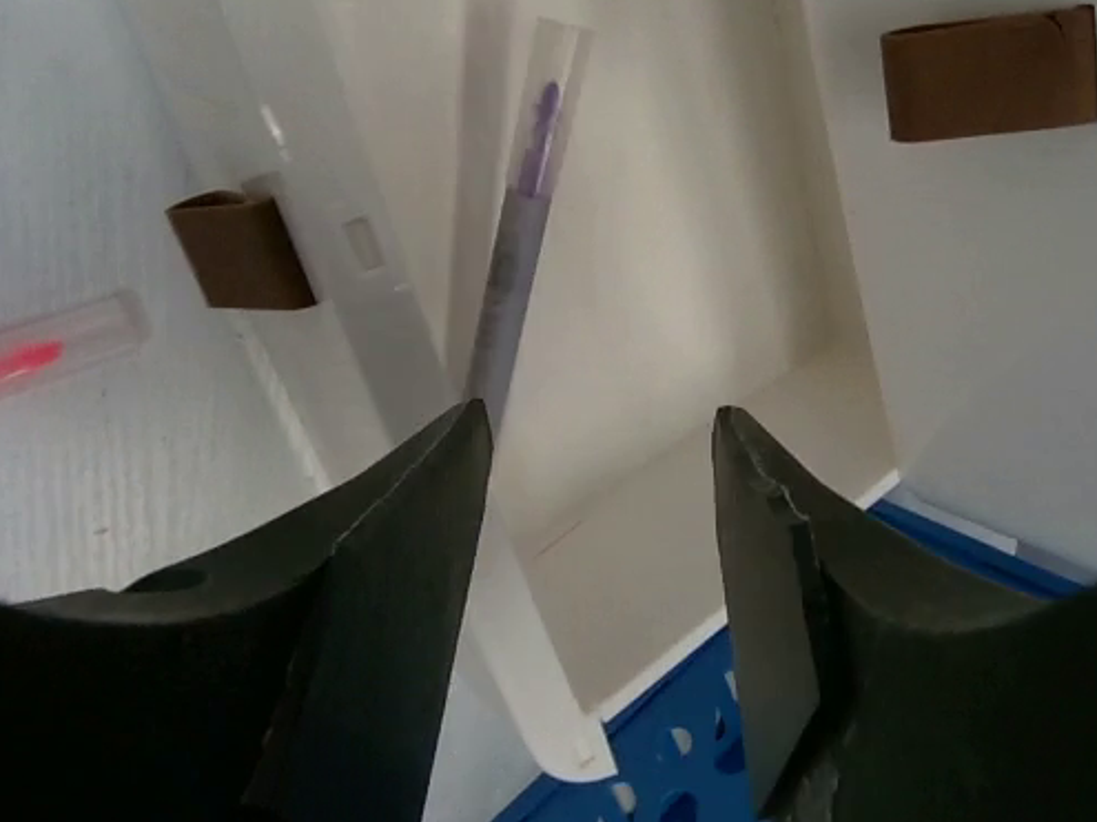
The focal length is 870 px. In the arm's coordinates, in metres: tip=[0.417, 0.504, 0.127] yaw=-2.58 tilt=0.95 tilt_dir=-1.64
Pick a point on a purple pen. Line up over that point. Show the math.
Purple pen: at (557, 47)
Spot straight below the gripper: (373, 334)
Error right in the image ≈ 0.055 m
Error up in the image ≈ 0.076 m
Image right, in the arm's axes = (cos(yaw), sin(yaw)) = (cos(-2.58), sin(-2.58)) = (-0.846, -0.533)
Image up, in the arm's axes = (-sin(yaw), cos(yaw)) = (0.533, -0.846)
Move = error right × image right + error up × image up = 0.055 × (-0.846, -0.533) + 0.076 × (0.533, -0.846) = (-0.006, -0.094) m
Goal = tip + move = (0.417, 0.504) + (-0.006, -0.094) = (0.411, 0.410) m
Length of the move = √((-0.006)² + (-0.094)²) = 0.094 m
Lined up before the move (within 0.02 m)? 0.094 ≥ 0.02, so no
